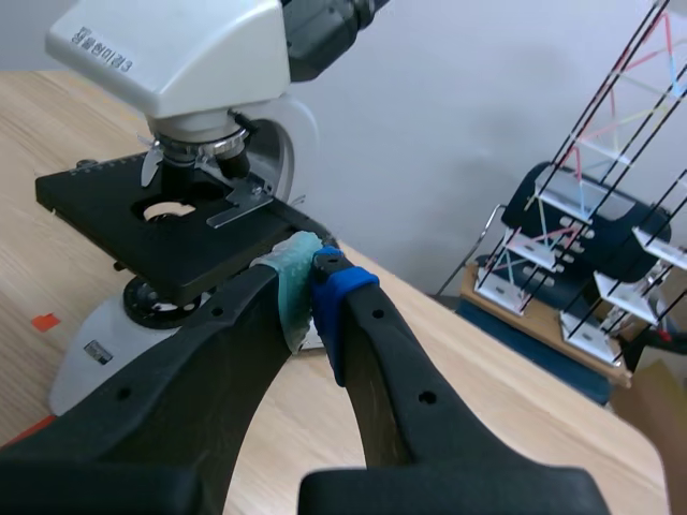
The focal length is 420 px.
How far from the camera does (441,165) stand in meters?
1.364

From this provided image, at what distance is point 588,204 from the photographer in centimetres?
103.3

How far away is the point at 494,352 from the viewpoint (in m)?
0.584

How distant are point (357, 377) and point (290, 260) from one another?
39mm

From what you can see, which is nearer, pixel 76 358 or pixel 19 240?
pixel 76 358

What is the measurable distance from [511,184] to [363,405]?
1478 millimetres

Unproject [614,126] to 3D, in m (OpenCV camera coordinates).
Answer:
(0.700, -0.343, 1.100)

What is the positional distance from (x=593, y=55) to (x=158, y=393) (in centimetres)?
144.9

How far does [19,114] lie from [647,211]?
141.4 cm

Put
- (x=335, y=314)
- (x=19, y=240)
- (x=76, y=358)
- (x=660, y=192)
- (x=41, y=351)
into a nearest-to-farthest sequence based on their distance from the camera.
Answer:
(x=335, y=314)
(x=76, y=358)
(x=41, y=351)
(x=19, y=240)
(x=660, y=192)

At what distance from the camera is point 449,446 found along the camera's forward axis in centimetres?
5.7

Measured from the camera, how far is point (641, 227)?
1120 millimetres

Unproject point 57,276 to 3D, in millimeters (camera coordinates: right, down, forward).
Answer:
(-315, 23, 447)

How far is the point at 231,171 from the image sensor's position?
31.8cm

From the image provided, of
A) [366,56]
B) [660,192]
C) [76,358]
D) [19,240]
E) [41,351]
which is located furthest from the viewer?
[660,192]

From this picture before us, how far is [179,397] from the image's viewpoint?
0.225ft

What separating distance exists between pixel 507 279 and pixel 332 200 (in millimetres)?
607

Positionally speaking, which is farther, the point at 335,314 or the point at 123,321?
the point at 123,321

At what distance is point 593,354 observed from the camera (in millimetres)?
1119

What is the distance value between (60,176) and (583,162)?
1.087m

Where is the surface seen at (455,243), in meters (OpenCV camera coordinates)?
(0.392, -0.045, 1.567)

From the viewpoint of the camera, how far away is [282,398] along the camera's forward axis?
0.424 m

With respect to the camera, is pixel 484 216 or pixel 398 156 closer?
pixel 398 156
